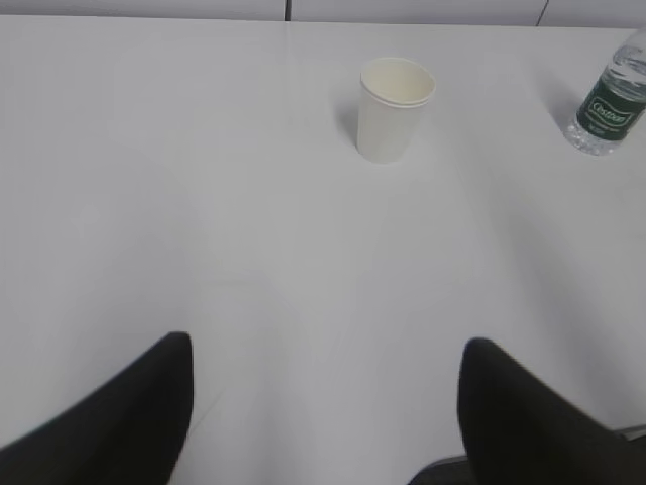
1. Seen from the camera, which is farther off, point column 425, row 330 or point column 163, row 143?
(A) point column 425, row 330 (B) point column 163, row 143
(B) point column 163, row 143
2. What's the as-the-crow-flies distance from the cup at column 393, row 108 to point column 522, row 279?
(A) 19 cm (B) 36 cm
(A) 19 cm
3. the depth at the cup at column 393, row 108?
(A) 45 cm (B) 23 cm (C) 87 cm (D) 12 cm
(A) 45 cm
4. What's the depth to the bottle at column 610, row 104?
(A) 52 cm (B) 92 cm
(A) 52 cm
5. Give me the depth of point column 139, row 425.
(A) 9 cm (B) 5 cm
(A) 9 cm
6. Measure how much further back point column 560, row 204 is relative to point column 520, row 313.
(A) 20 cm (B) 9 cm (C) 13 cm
(B) 9 cm
